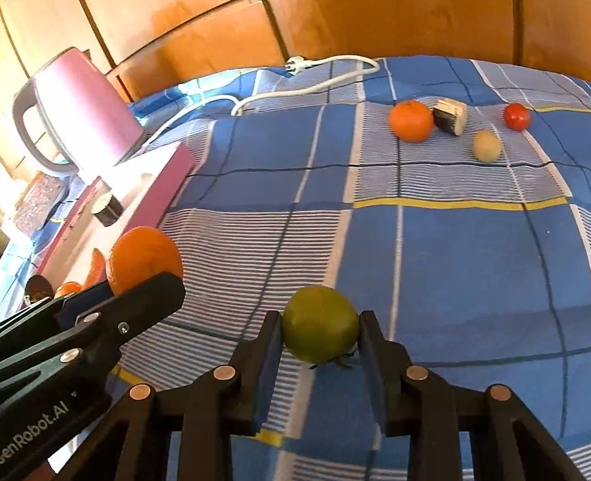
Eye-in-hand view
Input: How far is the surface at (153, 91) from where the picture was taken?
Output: Close to 49.1 cm.
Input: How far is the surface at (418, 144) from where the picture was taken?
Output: Close to 22.1 cm.
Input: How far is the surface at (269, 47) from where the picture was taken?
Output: Close to 39.2 cm.
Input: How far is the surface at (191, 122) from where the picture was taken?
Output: Close to 34.0 cm.
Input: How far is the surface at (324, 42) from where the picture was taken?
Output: Close to 37.0 cm.
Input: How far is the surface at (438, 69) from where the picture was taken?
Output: Close to 28.8 cm.
